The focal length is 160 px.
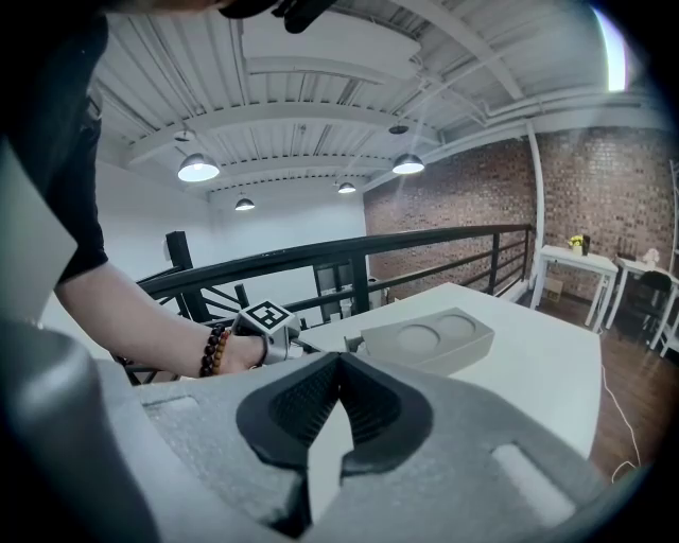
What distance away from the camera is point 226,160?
8.883 ft

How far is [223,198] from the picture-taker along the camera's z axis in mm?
4287

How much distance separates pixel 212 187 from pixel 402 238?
5.80 meters

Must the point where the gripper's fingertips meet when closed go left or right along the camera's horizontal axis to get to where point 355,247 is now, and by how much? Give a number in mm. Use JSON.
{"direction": "right", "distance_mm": 66}

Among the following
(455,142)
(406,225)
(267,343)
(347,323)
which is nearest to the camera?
(267,343)

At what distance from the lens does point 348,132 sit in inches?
101.87

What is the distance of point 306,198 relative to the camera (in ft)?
17.27

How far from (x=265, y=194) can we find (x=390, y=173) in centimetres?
404.8

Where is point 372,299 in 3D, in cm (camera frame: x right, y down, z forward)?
(129.2, 100.4, 636.8)

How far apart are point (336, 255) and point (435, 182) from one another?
3815 mm

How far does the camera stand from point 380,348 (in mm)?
262

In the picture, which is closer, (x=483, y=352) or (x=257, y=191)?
(x=483, y=352)

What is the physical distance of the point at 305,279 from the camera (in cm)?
565.7

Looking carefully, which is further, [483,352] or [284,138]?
[284,138]

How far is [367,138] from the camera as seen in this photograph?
113.30 inches

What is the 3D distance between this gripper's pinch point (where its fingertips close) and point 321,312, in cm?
608.0

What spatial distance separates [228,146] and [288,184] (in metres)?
2.81

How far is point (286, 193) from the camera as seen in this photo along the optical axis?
5001 mm

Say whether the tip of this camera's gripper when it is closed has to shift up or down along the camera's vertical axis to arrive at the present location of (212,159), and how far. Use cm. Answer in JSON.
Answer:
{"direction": "up", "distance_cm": 138.9}

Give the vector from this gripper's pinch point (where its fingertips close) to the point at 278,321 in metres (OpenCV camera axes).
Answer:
(-0.092, 0.022, 0.134)

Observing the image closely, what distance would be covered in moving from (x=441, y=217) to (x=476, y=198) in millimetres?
914

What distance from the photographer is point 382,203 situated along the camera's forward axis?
199.64 inches

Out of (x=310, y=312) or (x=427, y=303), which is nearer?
(x=427, y=303)

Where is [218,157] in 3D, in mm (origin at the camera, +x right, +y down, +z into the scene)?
(-2604, -2491, 2446)

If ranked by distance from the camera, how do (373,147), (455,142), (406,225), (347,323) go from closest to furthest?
(347,323)
(455,142)
(373,147)
(406,225)

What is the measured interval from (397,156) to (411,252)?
288.8cm

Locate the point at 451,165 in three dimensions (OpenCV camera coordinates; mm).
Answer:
(2265, -2238, 2532)
